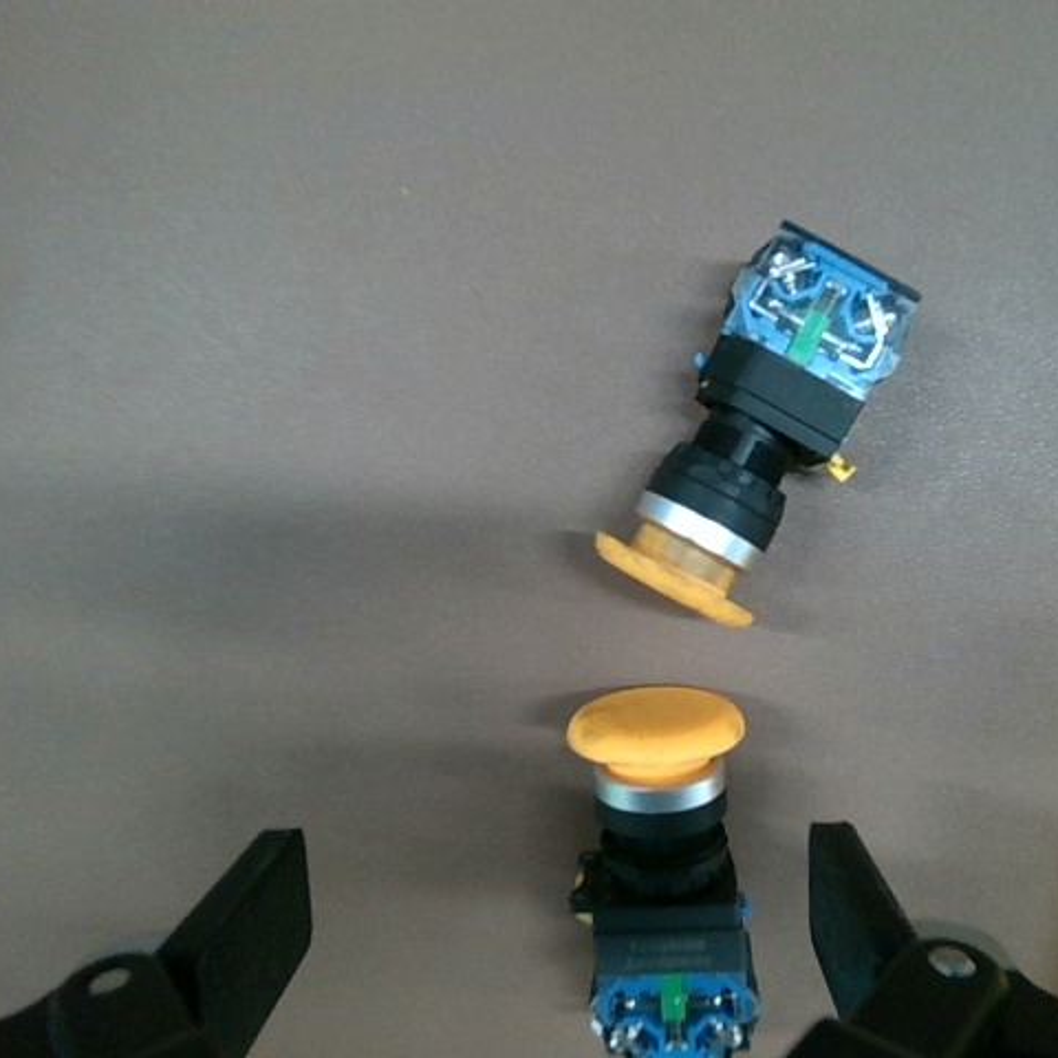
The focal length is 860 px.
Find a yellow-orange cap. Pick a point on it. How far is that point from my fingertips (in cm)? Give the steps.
Where the fingertips would meet: pixel (559, 843), depth ≈ 16.4 cm
Yellow-orange cap: pixel (657, 737), depth ≈ 17.8 cm
Forward = object depth − fingertip depth = 17.8 − 16.4 = 1.4 cm
Right of the fingertips ≈ 2.0 cm
Down from the fingertips ≈ -1.7 cm
Distance = √(forward² + right² + down²) = √(1.4² + 2.0² + (-1.7)²) = 3.0 cm
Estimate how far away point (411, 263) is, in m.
0.206
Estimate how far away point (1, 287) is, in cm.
21.3
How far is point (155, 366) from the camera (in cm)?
21.1
